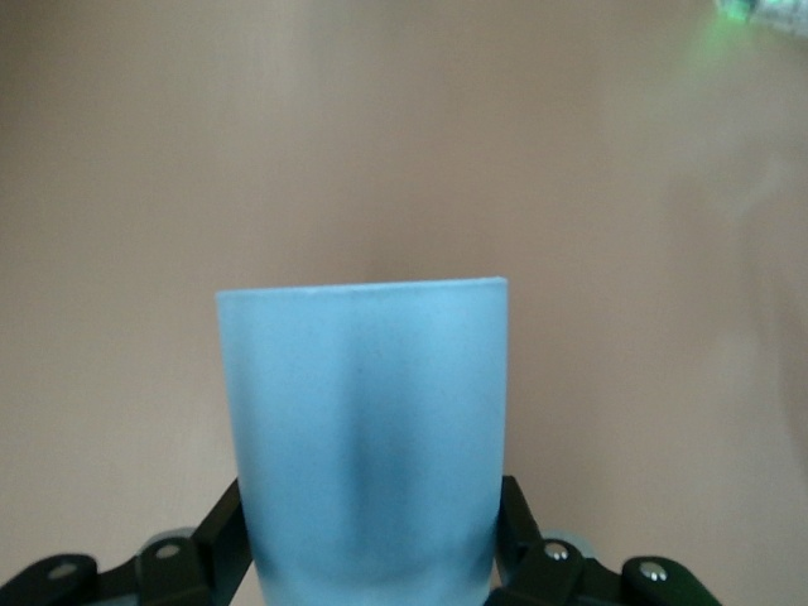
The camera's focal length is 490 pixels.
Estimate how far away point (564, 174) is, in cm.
54.9
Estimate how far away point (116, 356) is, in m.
0.409
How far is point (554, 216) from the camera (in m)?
0.532
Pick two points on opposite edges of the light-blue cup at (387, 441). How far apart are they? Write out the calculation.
Physical span: about 6.6 cm
Edges: (234, 441), (503, 441)
Span in pixels = 503 - 234 = 269 px
